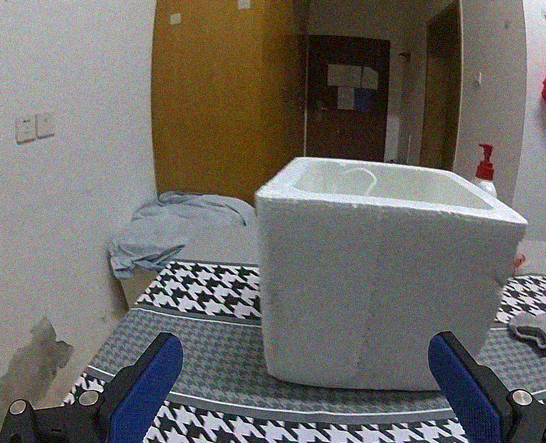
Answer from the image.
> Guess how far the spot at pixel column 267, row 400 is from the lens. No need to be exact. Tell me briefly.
Looks like 21 cm.
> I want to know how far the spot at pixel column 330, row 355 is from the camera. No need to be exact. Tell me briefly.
20 cm or so.
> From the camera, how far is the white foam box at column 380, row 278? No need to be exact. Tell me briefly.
About 17 cm.
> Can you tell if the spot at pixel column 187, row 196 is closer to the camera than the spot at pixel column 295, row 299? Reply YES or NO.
NO.
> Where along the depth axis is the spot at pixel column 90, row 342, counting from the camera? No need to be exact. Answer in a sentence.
It's 100 cm away.
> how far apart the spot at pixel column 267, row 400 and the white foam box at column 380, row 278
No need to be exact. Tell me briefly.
14 cm or so.
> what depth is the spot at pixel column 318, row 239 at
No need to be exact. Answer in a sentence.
It's 17 cm away.
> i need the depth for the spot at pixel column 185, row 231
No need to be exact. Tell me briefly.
Roughly 120 cm.
